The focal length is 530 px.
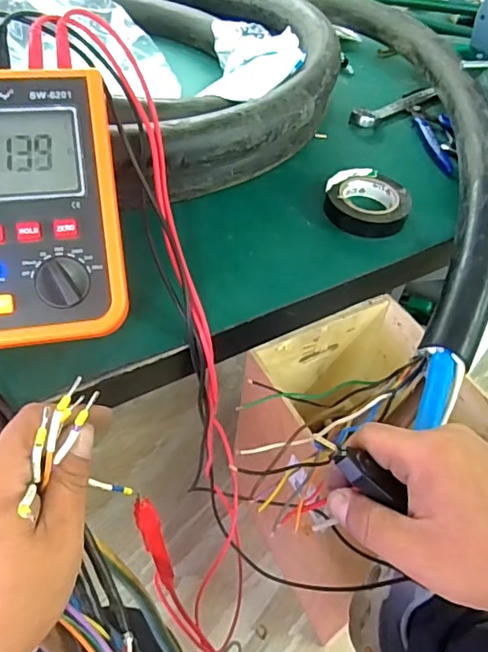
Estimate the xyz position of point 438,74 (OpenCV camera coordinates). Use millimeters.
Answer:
(216, -280, 582)

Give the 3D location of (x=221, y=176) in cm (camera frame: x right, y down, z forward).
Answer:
(-1.9, -12.8, 45.1)

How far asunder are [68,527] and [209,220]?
0.909 ft

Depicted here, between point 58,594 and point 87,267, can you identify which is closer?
point 58,594

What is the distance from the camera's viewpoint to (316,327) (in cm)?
86.6

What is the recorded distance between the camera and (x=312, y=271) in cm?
41.6

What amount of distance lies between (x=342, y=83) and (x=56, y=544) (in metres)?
0.60

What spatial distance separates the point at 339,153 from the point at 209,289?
0.795ft

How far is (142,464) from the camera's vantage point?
47.43 inches

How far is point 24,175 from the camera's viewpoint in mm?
303

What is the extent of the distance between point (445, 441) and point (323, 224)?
0.819 ft

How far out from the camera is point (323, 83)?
0.47 meters

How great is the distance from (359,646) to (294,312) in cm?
42.6

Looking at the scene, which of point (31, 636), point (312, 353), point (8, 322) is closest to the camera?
point (31, 636)

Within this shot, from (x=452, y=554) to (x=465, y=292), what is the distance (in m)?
0.22

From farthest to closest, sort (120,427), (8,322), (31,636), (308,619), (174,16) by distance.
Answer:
1. (120,427)
2. (308,619)
3. (174,16)
4. (8,322)
5. (31,636)

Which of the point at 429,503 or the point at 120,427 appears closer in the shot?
the point at 429,503

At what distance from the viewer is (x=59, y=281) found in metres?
0.30

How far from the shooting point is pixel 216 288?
1.298 ft

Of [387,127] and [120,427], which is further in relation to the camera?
[120,427]

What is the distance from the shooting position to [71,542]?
242 millimetres

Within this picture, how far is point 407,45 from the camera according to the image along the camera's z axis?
624mm

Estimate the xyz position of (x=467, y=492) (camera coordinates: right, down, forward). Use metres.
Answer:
(0.101, 0.075, 0.241)
